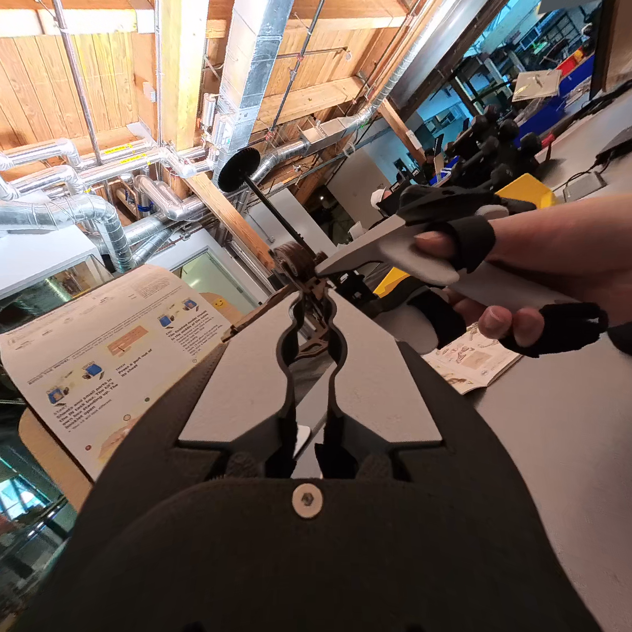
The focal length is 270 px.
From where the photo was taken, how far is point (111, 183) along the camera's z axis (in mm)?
3066

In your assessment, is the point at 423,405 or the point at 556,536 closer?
the point at 423,405

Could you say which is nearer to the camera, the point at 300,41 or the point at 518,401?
the point at 518,401

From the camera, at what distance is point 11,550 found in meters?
3.18

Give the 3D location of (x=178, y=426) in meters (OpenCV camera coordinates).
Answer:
(-0.035, 0.028, 0.068)

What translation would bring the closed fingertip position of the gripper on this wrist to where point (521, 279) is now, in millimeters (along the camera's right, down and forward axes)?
(128, -8, 11)

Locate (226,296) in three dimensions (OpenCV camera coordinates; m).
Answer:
(-1.516, -0.327, 4.498)

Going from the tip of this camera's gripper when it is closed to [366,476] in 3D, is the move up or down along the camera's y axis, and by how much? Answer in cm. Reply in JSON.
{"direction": "down", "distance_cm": 4.8}

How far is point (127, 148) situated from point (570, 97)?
11.721ft

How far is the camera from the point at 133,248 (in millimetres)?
3339

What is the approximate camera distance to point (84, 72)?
2220 mm

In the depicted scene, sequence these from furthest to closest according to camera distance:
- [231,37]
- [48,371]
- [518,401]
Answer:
1. [231,37]
2. [48,371]
3. [518,401]

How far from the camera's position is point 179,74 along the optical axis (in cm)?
220.6

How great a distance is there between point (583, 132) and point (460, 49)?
6.08 meters

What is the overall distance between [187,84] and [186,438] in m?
3.25

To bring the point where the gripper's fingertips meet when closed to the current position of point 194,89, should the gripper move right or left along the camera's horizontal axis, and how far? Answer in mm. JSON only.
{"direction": "left", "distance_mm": 1102}

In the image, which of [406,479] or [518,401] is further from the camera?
[518,401]

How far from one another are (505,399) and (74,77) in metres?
2.94

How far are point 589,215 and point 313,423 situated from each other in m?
0.47

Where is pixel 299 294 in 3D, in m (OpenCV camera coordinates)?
(-0.008, -0.010, 0.127)

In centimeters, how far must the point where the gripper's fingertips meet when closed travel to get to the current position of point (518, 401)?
23.2

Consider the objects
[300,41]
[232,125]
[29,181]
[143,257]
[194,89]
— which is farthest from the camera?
[300,41]

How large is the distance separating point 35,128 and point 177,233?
1.83 m

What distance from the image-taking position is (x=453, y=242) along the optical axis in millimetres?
151

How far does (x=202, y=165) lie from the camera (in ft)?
9.47

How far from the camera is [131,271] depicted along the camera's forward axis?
60.1 cm

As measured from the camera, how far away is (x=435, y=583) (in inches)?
1.60
